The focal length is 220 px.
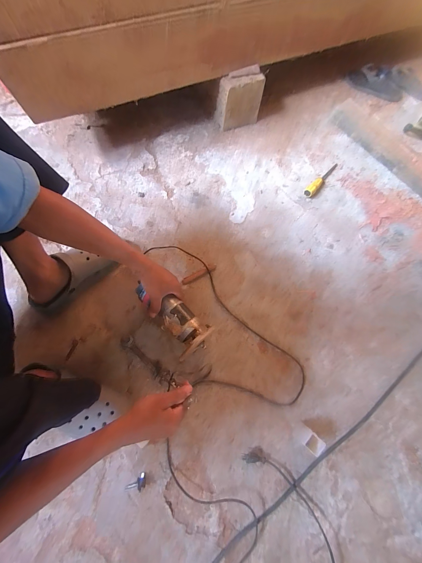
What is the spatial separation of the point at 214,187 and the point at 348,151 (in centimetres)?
54.4

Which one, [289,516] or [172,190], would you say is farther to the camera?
[172,190]

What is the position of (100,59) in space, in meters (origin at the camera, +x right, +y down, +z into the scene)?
(-0.287, -0.574, 0.581)

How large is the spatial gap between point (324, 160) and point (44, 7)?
2.803 ft

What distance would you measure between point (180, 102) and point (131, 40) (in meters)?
0.295

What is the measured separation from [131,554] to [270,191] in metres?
0.963

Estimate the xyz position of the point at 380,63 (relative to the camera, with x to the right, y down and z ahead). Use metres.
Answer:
(0.722, -0.930, 0.957)

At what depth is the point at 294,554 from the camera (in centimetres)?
44.3

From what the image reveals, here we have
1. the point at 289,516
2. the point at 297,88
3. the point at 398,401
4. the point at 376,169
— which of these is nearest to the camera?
the point at 289,516

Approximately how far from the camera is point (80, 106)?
63.9 centimetres

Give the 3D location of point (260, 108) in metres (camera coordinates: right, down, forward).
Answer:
(0.199, -0.695, 0.901)

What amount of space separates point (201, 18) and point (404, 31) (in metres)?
0.833

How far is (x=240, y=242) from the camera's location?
688 millimetres

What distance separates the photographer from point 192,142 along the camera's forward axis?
2.711 feet

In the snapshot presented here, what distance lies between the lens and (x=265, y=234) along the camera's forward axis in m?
0.701

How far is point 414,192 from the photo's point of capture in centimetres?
78.2

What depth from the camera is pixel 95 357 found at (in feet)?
1.836

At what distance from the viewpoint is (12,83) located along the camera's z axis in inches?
21.60

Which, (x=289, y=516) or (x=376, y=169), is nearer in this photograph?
(x=289, y=516)

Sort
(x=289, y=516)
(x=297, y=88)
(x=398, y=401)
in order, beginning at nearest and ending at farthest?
(x=289, y=516) → (x=398, y=401) → (x=297, y=88)

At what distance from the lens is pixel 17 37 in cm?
49.7

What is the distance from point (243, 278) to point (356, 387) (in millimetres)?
387

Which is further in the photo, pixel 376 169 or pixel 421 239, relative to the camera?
pixel 376 169
